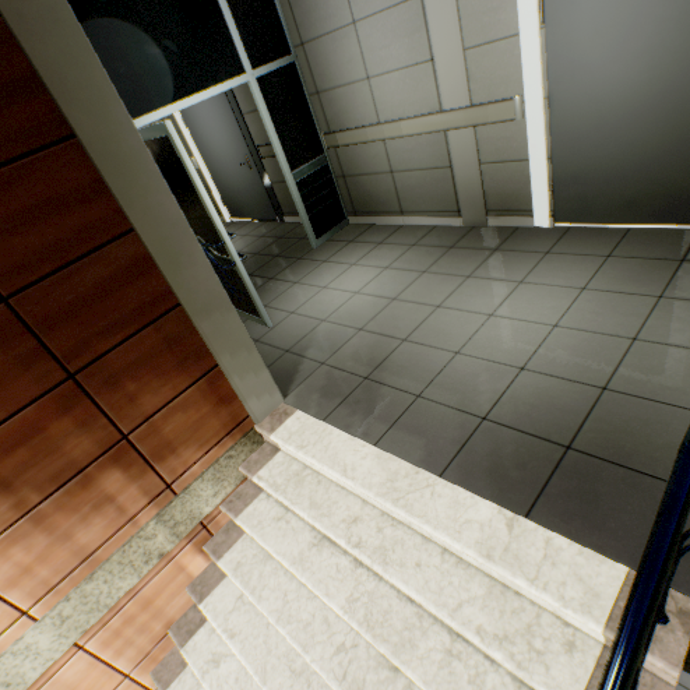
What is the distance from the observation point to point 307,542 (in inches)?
111

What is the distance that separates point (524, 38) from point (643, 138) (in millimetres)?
1216

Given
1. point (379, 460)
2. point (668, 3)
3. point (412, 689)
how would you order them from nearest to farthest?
1. point (412, 689)
2. point (379, 460)
3. point (668, 3)

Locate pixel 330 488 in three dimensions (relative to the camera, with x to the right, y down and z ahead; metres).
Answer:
(-0.10, 0.94, 2.90)

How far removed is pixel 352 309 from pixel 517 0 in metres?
2.72

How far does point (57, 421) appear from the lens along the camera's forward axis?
2.45 m

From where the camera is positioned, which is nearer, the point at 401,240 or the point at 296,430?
the point at 296,430

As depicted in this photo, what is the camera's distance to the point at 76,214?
2341mm

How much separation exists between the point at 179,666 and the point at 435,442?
2.50 metres

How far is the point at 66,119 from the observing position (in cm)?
223

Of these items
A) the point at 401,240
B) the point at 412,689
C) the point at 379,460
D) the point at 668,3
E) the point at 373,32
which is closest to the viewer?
the point at 412,689

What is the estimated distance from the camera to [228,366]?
3107mm

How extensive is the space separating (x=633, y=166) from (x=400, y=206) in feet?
8.27

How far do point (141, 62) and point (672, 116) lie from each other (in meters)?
4.41

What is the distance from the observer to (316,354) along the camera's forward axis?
3.92m

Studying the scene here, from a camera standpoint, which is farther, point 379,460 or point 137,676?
point 137,676

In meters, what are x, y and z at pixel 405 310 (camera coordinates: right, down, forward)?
(0.54, -0.30, 4.02)

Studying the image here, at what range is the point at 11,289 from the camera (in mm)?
2209

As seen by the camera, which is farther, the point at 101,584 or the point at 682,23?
the point at 682,23

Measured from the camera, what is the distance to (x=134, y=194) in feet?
8.17

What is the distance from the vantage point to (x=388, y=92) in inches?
187

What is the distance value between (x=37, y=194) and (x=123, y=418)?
4.21 ft

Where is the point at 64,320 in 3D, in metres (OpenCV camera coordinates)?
(-1.49, -0.13, 2.39)
